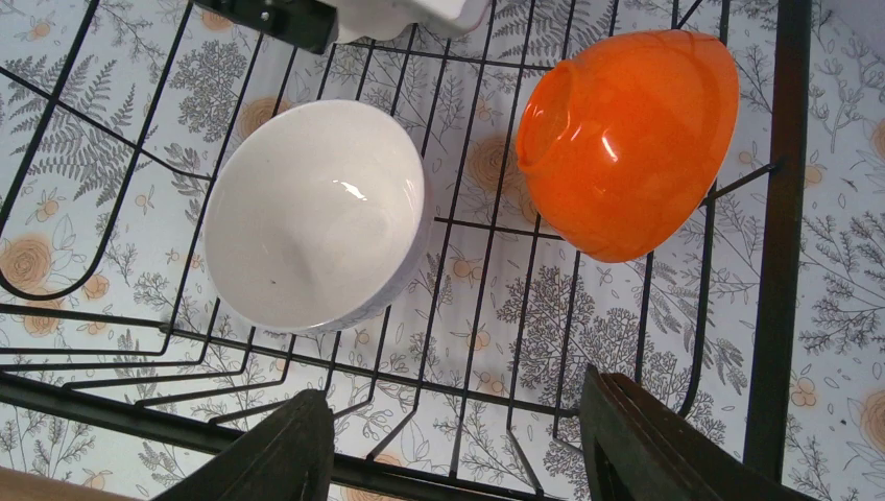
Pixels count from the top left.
Alignment to the orange bowl at <631, 114>, two components please: lateral and vertical. Give it in cm. Use signs: + is right and down.
7.3, -4.5

The white bowl at <317, 213>, left of the hand or right of it?
left

Tool tip moves 10cm along its heading. Still short of the white bowl at <317, 213> afterwards? Answer yes or no.
yes

How far into the scene is the orange bowl at <631, 114>, counting from the camera in cm?
18.5

